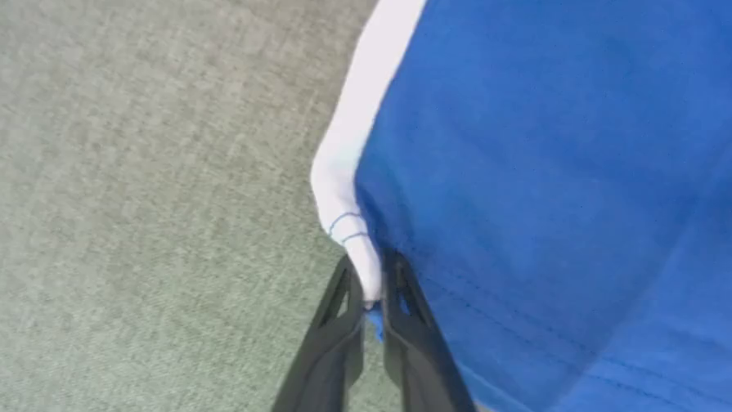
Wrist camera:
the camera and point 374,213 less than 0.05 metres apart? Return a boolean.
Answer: false
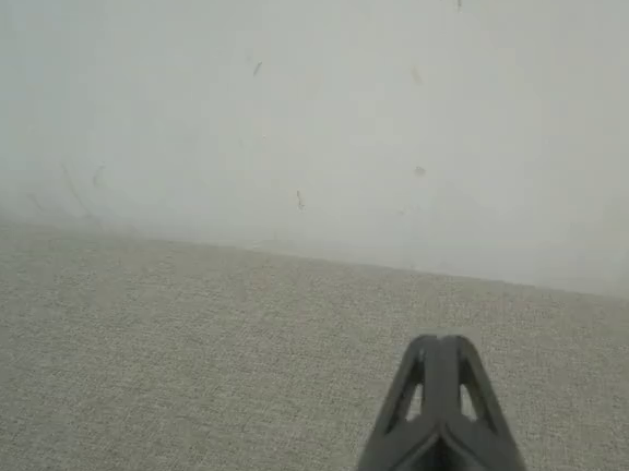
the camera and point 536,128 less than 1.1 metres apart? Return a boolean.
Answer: true
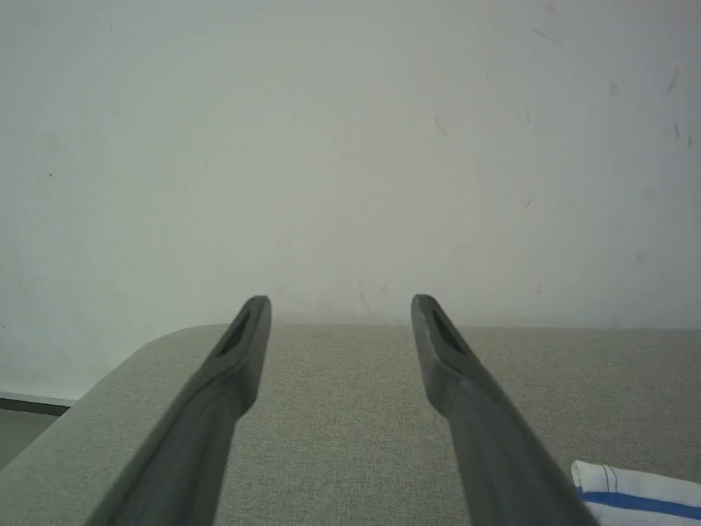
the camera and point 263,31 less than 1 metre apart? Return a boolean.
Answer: true
